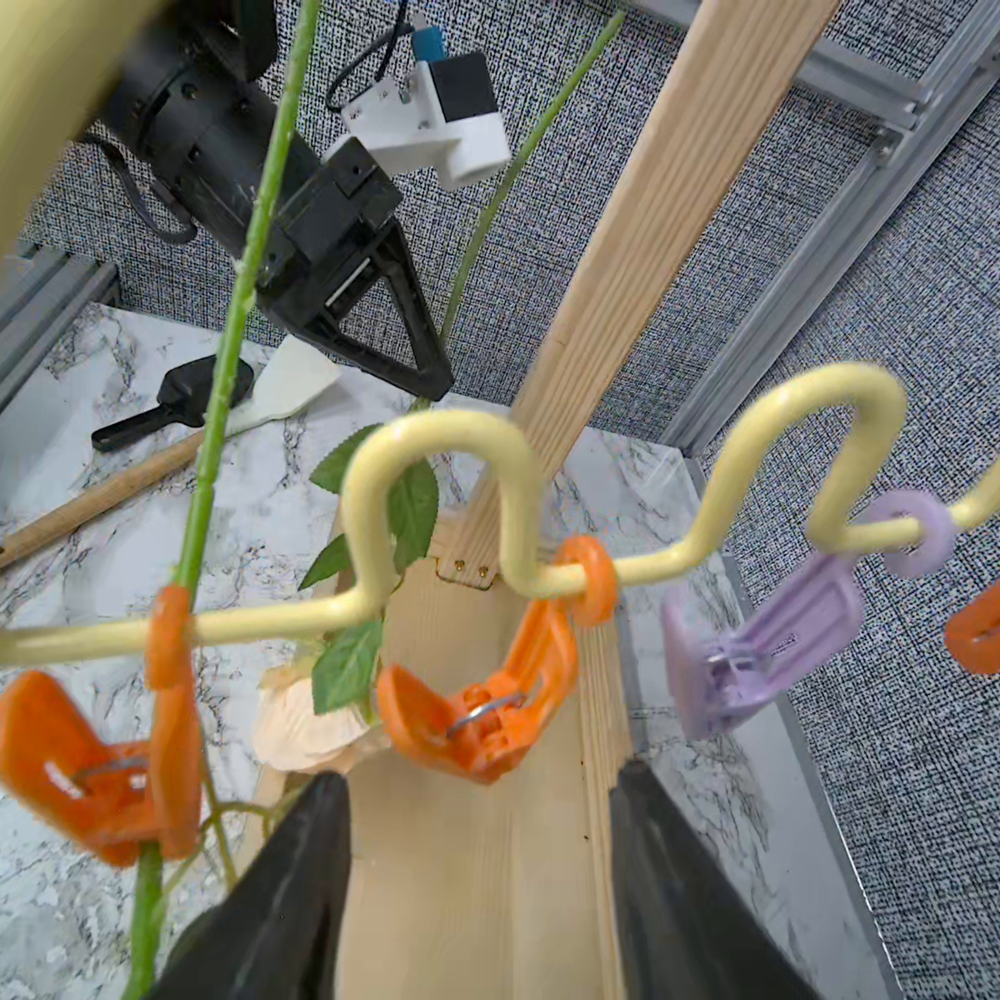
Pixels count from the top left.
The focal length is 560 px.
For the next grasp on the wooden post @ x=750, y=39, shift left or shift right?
Right
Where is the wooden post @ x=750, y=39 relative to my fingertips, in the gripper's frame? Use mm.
110 mm right, 138 mm up and 221 mm forward
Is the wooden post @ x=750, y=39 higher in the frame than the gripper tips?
Yes
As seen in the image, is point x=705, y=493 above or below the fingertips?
Above
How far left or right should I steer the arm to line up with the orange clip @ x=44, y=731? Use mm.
63 mm left
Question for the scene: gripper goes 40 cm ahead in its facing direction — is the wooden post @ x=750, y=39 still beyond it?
No
